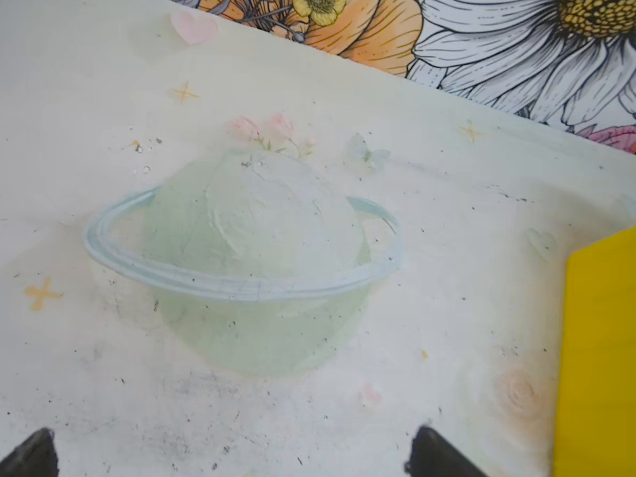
**Question:** Not the pixel distance, the real one: how far is pixel (612, 248) from pixel (6, 352), in centimetres? No need to be exact. Digits only.
**Answer:** 49

**Question:** Hey, which is nearer the camera, pixel (612, 248) or pixel (6, 352)?
**Answer:** pixel (6, 352)

**Question:** Give the depth of pixel (85, 229) relative to the camera. I need it in centimetres. No need to be exact. Digits only.
**Answer:** 25

**Question:** State how much farther from the camera pixel (91, 26) is than pixel (70, 472). I need it in centimetres. No need to be exact. Digits only.
**Answer:** 14

**Question:** Depth-wise, pixel (457, 110) or pixel (331, 330): which comes first?
**Answer:** pixel (331, 330)

**Question:** Please compute the straight-line distance between pixel (91, 26) and pixel (70, 472). I need it in centimetres. No need to be exact. Digits only.
**Answer:** 37

**Question:** Determine the distance from pixel (331, 330) to pixel (457, 110). I need it in centimetres. No need to be exact. Digits only.
**Answer:** 32

